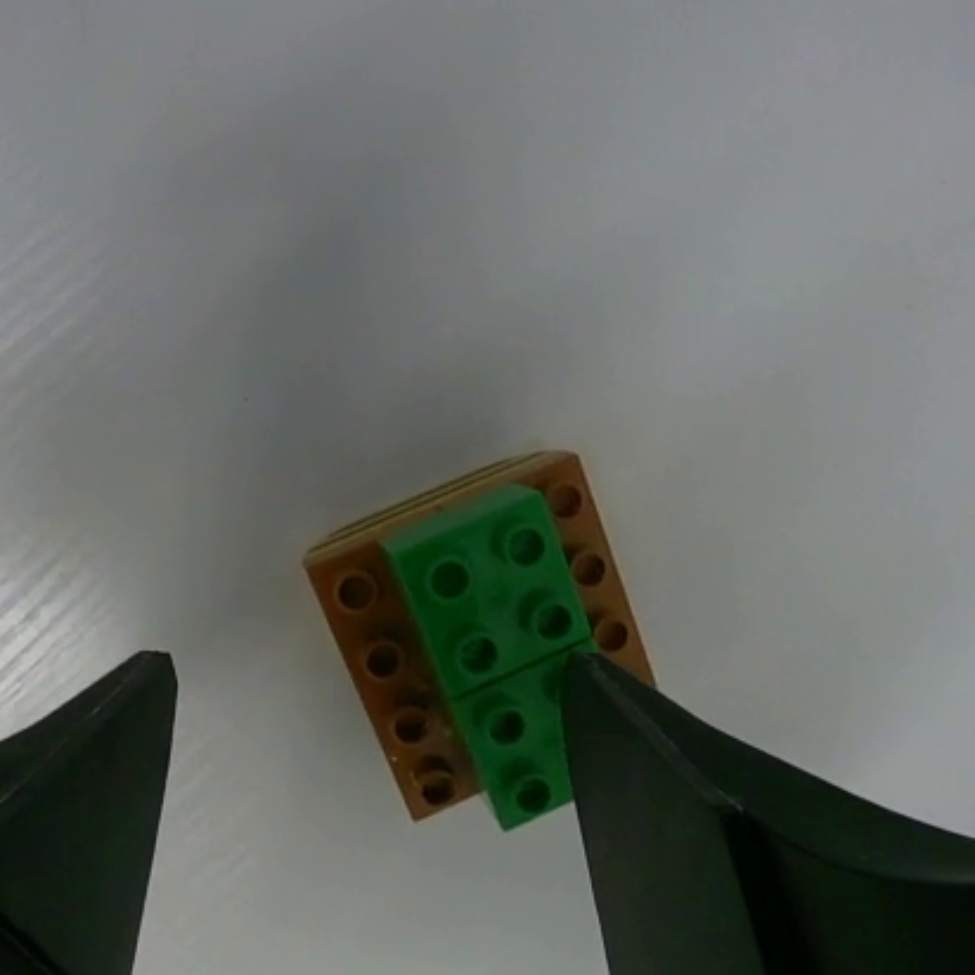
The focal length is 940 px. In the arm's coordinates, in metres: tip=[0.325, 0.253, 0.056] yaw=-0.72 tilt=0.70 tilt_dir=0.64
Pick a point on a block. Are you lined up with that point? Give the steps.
Block: at (481, 637)
Going straight down, the gripper lands at: (328, 617)
Error right in the picture ≈ 0.025 m
Error up in the picture ≈ 0.000 m
Picture right, in the arm's axes = (cos(yaw), sin(yaw)) = (cos(-0.72), sin(-0.72)) = (0.752, -0.659)
Picture up, in the arm's axes = (-sin(yaw), cos(yaw)) = (0.659, 0.752)
Move = error right · picture right + error up · picture up = 0.025 · (0.752, -0.659) + 0.000 · (0.659, 0.752) = (0.019, -0.016) m
New position = tip + move = (0.325, 0.253) + (0.019, -0.016) = (0.344, 0.237) m
Distance to move = √(0.019² + (-0.016)²) = 0.025 m
Lined up (within 0.02 m)? 0.025 ≥ 0.02, so no
